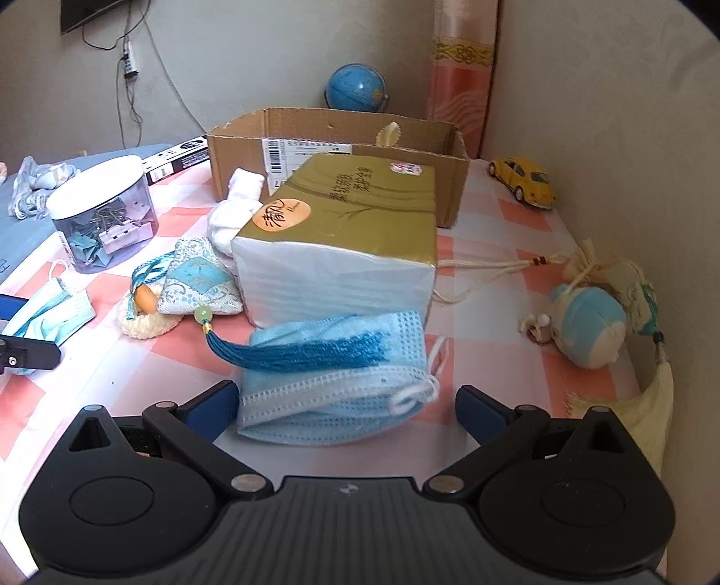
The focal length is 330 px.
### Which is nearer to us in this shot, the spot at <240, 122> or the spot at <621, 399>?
spot at <621, 399>

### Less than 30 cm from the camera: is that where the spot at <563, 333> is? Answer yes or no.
Yes

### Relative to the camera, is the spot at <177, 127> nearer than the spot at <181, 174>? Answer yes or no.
No

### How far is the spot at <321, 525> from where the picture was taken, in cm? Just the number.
4.6

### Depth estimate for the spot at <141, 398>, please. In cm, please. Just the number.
14.5

